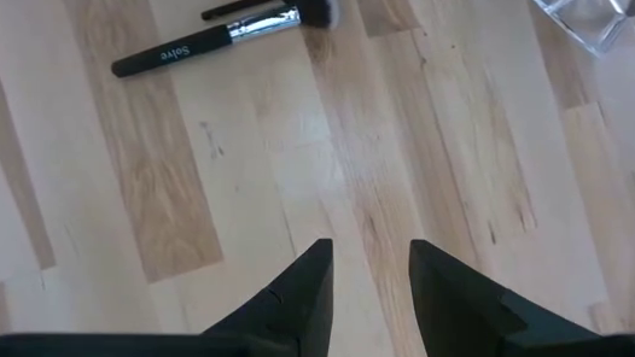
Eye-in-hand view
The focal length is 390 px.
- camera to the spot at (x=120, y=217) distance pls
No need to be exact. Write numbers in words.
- two hundred thirty-four millimetres
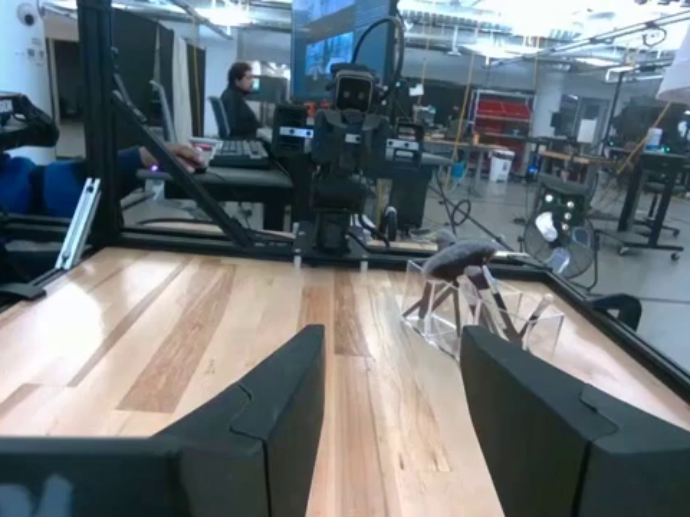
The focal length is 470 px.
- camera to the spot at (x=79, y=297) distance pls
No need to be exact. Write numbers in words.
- five hundred fifty-seven millimetres
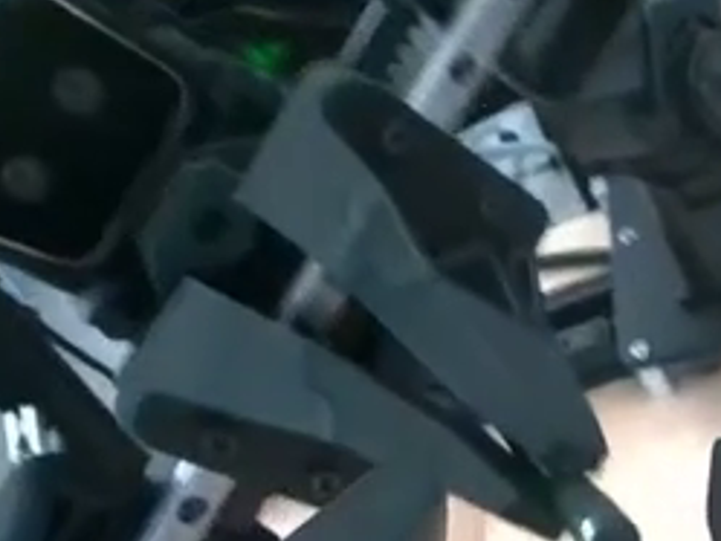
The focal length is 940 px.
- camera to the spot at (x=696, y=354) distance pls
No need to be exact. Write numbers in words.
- three hundred ninety-six millimetres
